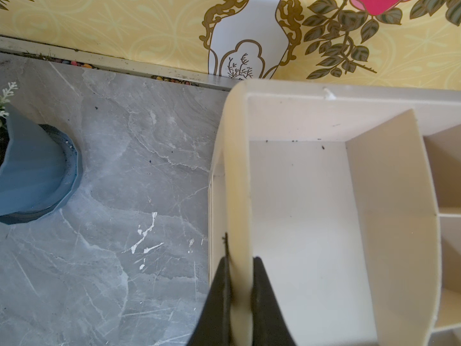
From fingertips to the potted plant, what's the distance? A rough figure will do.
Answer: 25 cm.
